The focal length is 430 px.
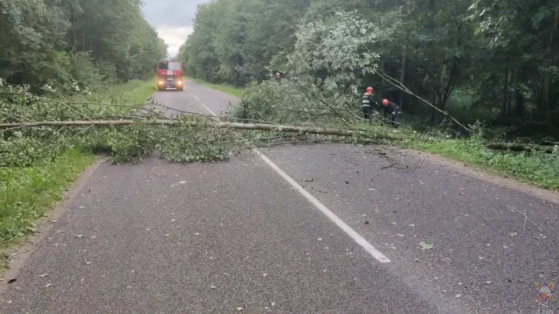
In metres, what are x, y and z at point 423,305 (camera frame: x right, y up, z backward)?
(1.16, -1.20, -3.49)

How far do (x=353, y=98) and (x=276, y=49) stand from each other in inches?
695

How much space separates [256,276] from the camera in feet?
13.1

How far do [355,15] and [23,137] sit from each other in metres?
15.9

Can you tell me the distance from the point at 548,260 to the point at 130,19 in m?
32.5

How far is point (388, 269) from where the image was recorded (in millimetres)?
4125

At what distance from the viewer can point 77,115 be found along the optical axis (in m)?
10.3

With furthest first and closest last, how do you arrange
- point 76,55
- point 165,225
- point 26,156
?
point 76,55 → point 26,156 → point 165,225

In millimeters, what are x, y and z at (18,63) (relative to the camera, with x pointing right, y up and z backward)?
(-9270, 3313, -15398)

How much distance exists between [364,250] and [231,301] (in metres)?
1.66

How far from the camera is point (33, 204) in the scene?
6062mm

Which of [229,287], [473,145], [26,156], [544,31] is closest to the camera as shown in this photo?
[229,287]

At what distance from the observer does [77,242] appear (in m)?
4.89

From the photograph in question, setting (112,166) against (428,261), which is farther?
(112,166)

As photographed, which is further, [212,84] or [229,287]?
[212,84]

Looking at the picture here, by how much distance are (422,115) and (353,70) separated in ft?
18.3

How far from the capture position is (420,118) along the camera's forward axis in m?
20.8

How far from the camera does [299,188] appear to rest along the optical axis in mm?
7113

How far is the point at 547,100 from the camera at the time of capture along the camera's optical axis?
1569cm

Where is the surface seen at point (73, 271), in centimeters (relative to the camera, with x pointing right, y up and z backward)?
(-199, -110, -417)

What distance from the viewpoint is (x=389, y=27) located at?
1895 cm

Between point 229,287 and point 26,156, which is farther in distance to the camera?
point 26,156

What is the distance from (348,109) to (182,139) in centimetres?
547
